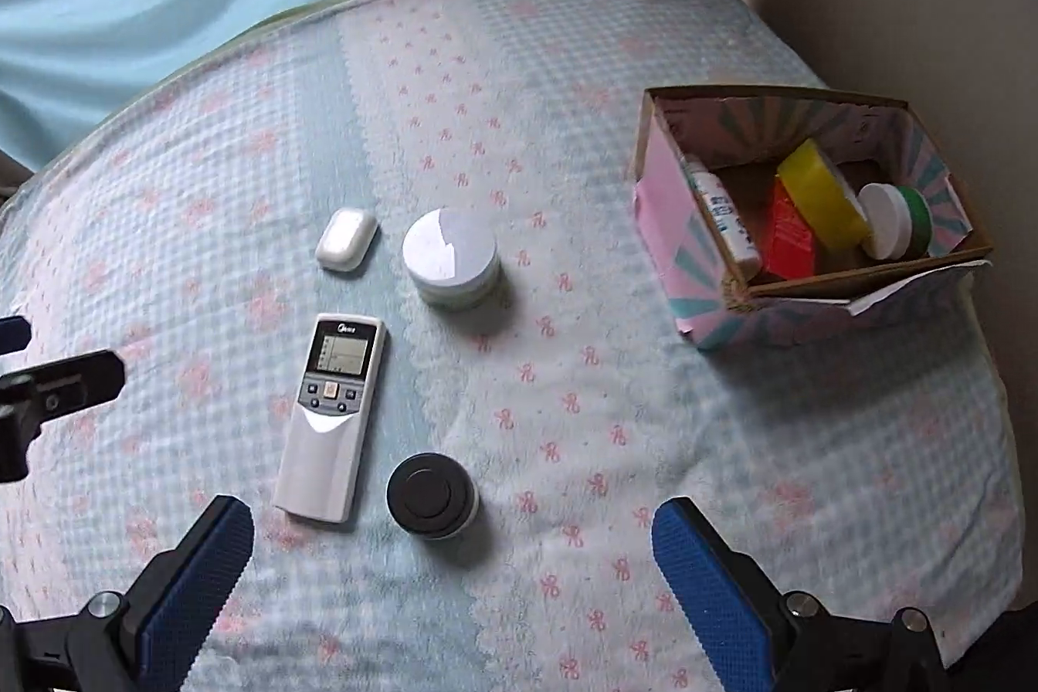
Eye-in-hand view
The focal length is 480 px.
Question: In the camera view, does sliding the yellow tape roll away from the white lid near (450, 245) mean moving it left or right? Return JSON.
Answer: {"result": "right"}

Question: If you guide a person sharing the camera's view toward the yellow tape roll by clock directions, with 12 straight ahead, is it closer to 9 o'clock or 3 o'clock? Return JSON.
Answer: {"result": "3 o'clock"}

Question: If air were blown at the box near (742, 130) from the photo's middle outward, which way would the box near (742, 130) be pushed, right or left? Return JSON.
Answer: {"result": "right"}

